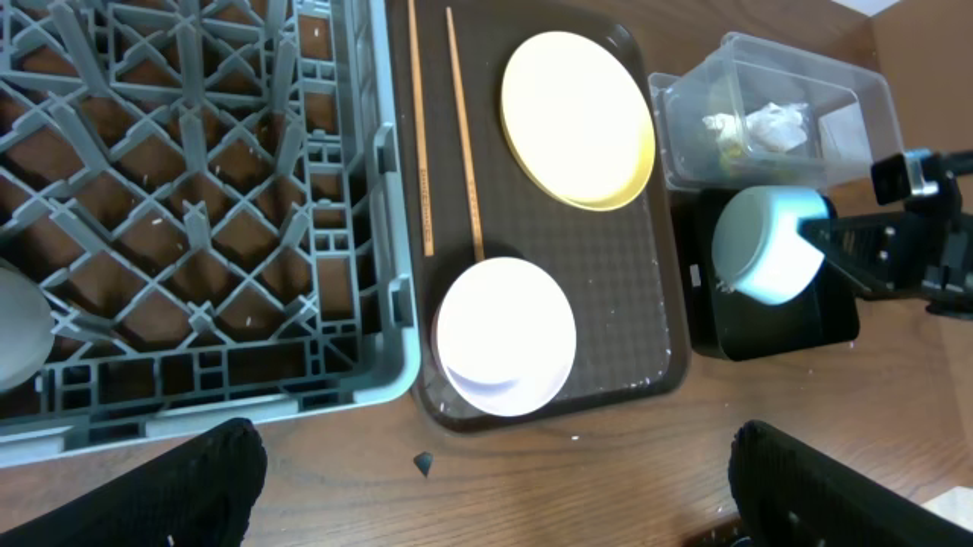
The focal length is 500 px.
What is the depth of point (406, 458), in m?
0.375
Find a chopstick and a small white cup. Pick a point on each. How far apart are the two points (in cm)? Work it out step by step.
Chopstick: pixel (453, 53), depth ≈ 44.7 cm
Small white cup: pixel (768, 260), depth ≈ 43.0 cm
Offset in the image plane ≈ 33.4 cm
Depth offset = 44.7 - 43.0 = 1.7 cm
Total distance = √(offset in the image plane² + depth offset²) = √(33.4² + 1.7²) = 33.4 cm
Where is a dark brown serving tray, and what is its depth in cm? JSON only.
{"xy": [605, 251], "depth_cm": 49.5}
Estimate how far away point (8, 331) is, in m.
0.240
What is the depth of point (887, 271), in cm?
39.7
